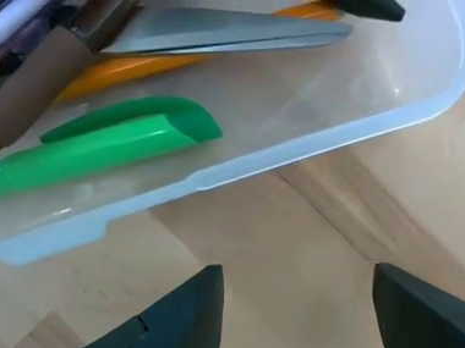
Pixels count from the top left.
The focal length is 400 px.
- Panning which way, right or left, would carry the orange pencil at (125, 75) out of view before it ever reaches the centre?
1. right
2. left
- 1
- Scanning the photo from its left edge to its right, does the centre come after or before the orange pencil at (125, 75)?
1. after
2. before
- 1
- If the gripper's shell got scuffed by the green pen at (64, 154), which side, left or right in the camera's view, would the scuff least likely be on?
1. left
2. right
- 2
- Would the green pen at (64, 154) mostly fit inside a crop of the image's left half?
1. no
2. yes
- 2
